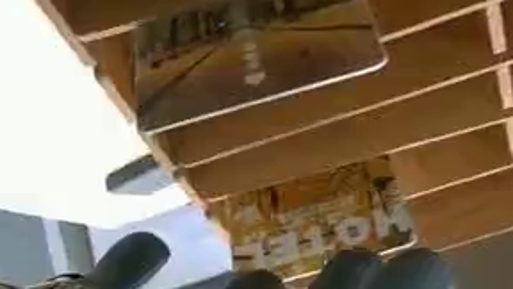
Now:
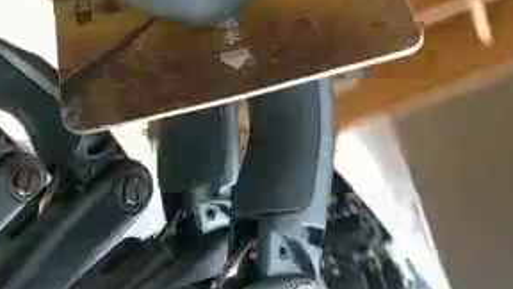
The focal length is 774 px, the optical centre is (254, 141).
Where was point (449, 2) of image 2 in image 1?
[497, 164]
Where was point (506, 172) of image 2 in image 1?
out of view
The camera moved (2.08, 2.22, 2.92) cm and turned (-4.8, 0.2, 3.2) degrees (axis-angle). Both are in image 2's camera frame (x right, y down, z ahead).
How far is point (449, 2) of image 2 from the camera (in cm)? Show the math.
Same point in image 1: (497, 164)
Lens distortion: small
Corrected for the turn = (497, 164) rotated by (4.8, -0.2, -3.2) degrees = (494, 86)
Disparity in y = 86 − 2 = 84 px
Pixels from centre = 86 − 141 = -55 px
Depth = (focal length × move down − pixels from centre × move ahead) / disparity = (774 × 2.22 − (-55) × 2.92) / 84 = (1718.28 − (-160.6)) / 84 = 1878.88 / 84 = 22.4 cm
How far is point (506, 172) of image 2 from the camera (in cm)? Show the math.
Same point in image 1: out of view, so can't triangulate
Depth by eye ≈ 34.7 cm
